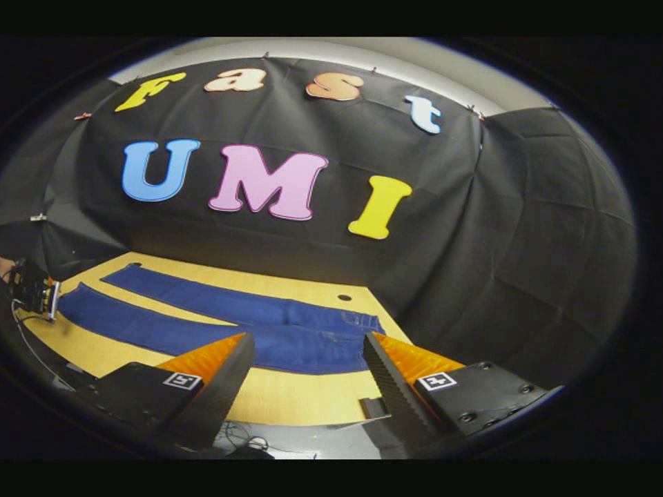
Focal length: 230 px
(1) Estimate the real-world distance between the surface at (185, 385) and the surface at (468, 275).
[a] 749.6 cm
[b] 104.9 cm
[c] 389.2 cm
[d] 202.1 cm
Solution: [b] 104.9 cm
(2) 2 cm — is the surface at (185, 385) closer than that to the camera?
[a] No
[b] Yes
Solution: [a] No
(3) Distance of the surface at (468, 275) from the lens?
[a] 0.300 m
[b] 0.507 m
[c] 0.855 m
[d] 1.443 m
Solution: [c] 0.855 m
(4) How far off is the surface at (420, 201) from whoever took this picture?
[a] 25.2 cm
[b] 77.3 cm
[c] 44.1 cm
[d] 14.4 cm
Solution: [b] 77.3 cm
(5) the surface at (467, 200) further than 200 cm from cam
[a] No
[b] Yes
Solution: [a] No
